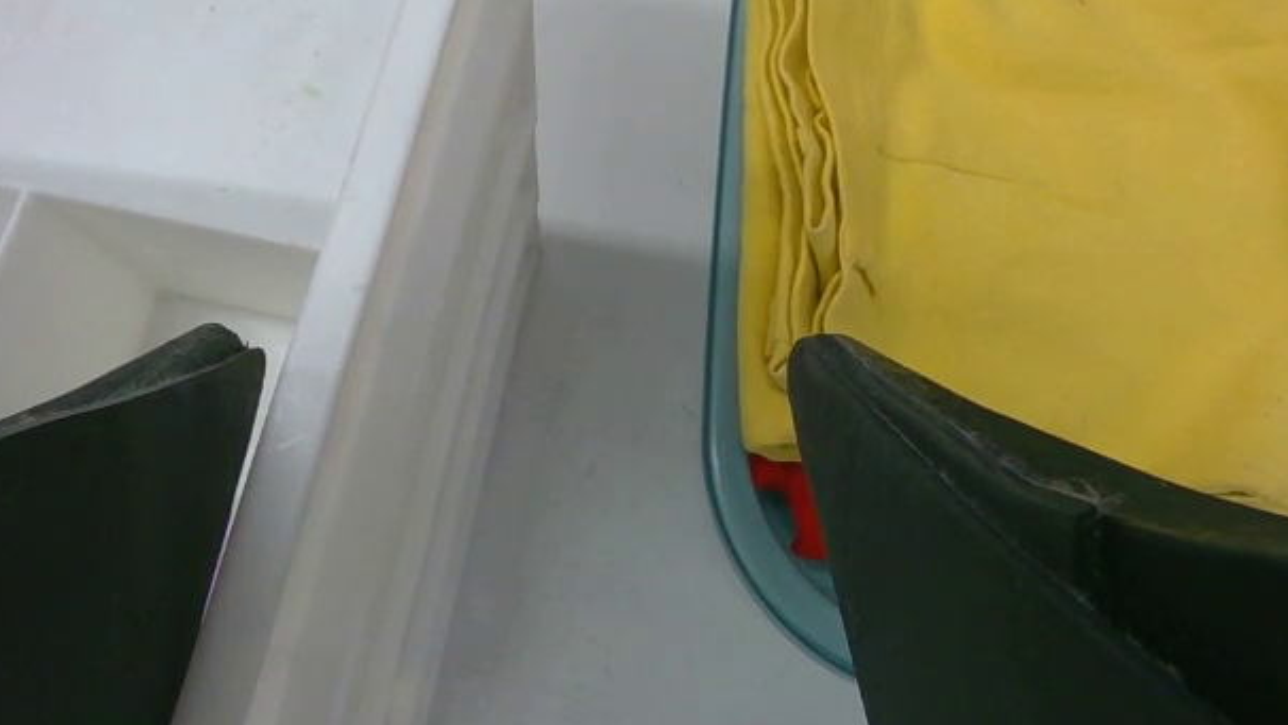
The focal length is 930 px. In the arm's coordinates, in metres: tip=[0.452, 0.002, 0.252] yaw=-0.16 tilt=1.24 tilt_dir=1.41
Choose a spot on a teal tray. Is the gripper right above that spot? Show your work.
Teal tray: at (744, 551)
Going straight down, the gripper lands at: (531, 498)
Gap right in the picture ≈ 0.069 m
Gap up in the picture ≈ -0.025 m
Picture right, in the arm's axes = (cos(yaw), sin(yaw)) = (cos(-0.16), sin(-0.16)) = (0.987, -0.159)
Picture up, in the arm's axes = (-sin(yaw), cos(yaw)) = (0.159, 0.987)
Move = gap right × picture right + gap up × picture up = 0.069 × (0.987, -0.159) + (-0.025) × (0.159, 0.987) = (0.064, -0.036) m
Target = tip + move = (0.452, 0.002) + (0.064, -0.036) = (0.516, -0.034) m
Distance to move = √(0.064² + (-0.036)²) = 0.073 m
Lined up (within 0.02 m)? 0.073 ≥ 0.02, so no
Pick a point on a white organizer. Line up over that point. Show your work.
White organizer: at (113, 24)
Going straight down, the gripper lands at: (531, 498)
Gap right in the picture ≈ -0.099 m
Gap up in the picture ≈ 0.089 m
Picture right, in the arm's axes = (cos(yaw), sin(yaw)) = (cos(-0.16), sin(-0.16)) = (0.987, -0.159)
Picture up, in the arm's axes = (-sin(yaw), cos(yaw)) = (0.159, 0.987)
Move = gap right × picture right + gap up × picture up = -0.099 × (0.987, -0.159) + 0.089 × (0.159, 0.987) = (-0.084, 0.104) m
Target = tip + move = (0.452, 0.002) + (-0.084, 0.104) = (0.368, 0.106) m
Distance to move = √((-0.084)² + 0.104²) = 0.134 m
Already lined up (within 0.02 m)? 0.134 ≥ 0.02, so no
